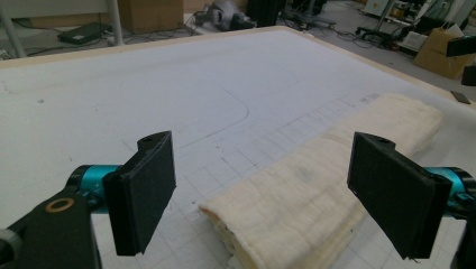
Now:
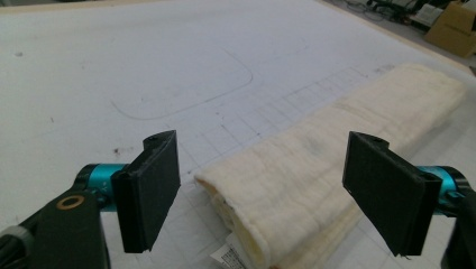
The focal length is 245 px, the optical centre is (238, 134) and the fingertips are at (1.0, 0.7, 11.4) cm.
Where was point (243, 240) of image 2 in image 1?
[243, 262]
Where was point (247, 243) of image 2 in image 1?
[247, 265]
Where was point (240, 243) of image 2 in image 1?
[241, 265]
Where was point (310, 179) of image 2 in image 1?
[301, 205]
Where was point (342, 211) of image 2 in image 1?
[332, 232]
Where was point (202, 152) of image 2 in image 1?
[205, 184]
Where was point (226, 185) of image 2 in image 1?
[226, 213]
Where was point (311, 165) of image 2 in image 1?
[302, 192]
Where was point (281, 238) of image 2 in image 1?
[276, 258]
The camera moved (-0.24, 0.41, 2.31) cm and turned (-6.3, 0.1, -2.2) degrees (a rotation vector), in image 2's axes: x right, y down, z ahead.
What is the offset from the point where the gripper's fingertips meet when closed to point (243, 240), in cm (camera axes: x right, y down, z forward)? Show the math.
In image 1: (243, 262)
Lens distortion: small
Without the rotation = (243, 262) rotated by (6.3, -0.1, 2.2) degrees = (238, 230)
Parallax in y = 230 - 240 = -10 px
Pixels from centre = 230 - 134 = 96 px
Depth = (focal length × move down - pixels from centre × move ahead) / parallax = (245 × 0.41 - 96 × 2.31) / (-10) = (100.45 - 221.76) / (-10) = -121.31 / (-10) = 12.1 cm
Right of the camera = (x - centre x) × depth / focal length = (243 - 238) × 12.1 / 245 = 0.2 cm
Down from the camera = (y - centre y) × depth / focal length = (240 - 134) × 12.1 / 245 = 5.2 cm
Offset = (right, down, depth) - fingertips = (0.2, 5.2, 12.1) - (1.0, 0.7, 11.4) = (-0.8, 4.5, 0.7) cm
Between the fingers? no
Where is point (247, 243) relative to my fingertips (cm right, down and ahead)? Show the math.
In image 1: (247, 265)
Lens distortion: small, but there's too little parallax to triangulate reliably
Estimated depth ≈ 12.7 cm
Right of the camera = (x - centre x) × depth / focal length = (247 - 238) × 12.7 / 245 = 0.5 cm
Down from the camera = (y - centre y) × depth / focal length = (243 - 134) × 12.7 / 245 = 5.7 cm
Offset = (right, down, depth) - fingertips = (0.5, 5.7, 12.7) - (1.0, 0.7, 11.4) = (-0.5, 5.0, 1.3) cm
Between the fingers? no
